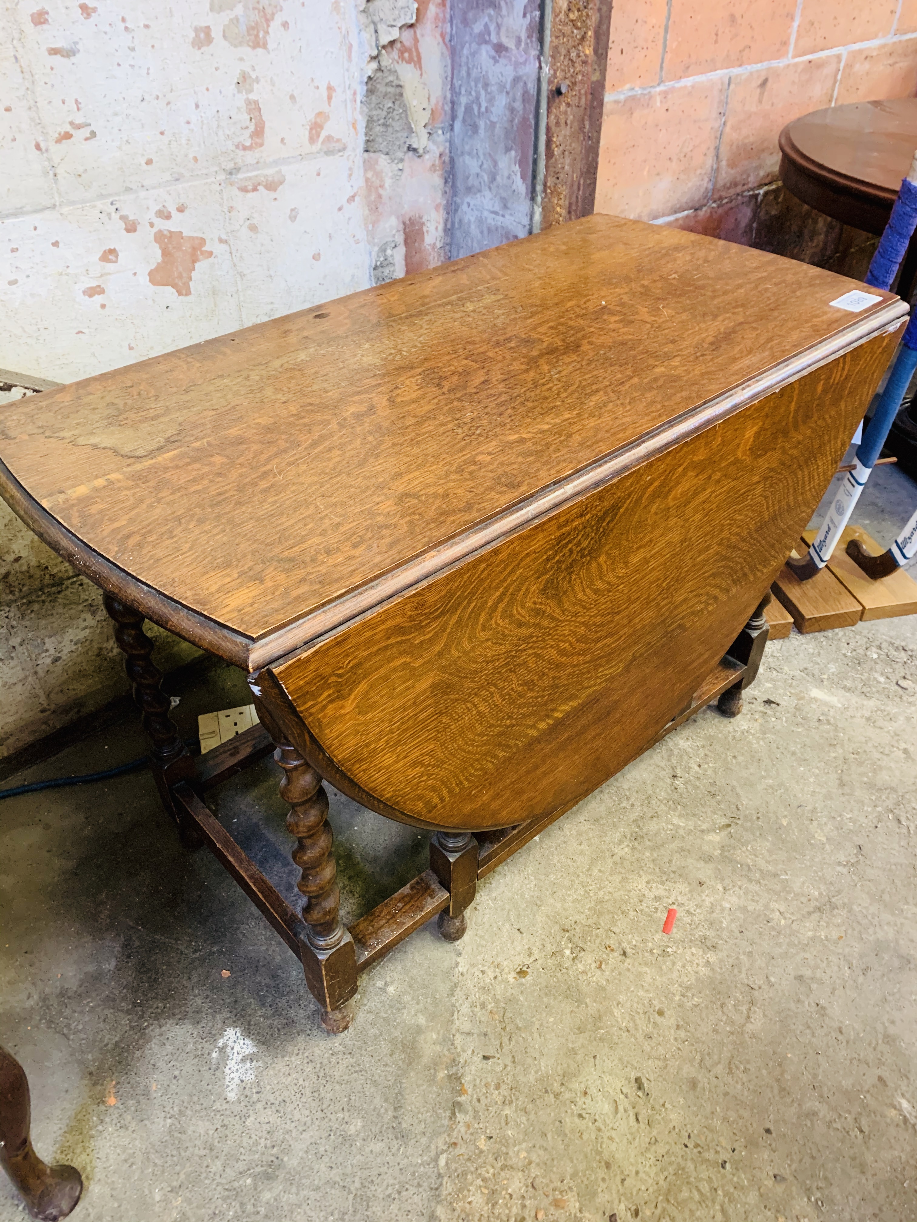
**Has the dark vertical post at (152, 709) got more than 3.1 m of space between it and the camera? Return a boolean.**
false

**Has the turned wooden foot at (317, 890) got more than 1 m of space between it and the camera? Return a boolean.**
true

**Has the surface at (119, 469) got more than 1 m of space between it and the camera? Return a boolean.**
true

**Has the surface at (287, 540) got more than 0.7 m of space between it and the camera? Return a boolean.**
true

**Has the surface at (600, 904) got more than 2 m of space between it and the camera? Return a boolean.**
true

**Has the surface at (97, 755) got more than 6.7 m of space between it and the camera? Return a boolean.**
false

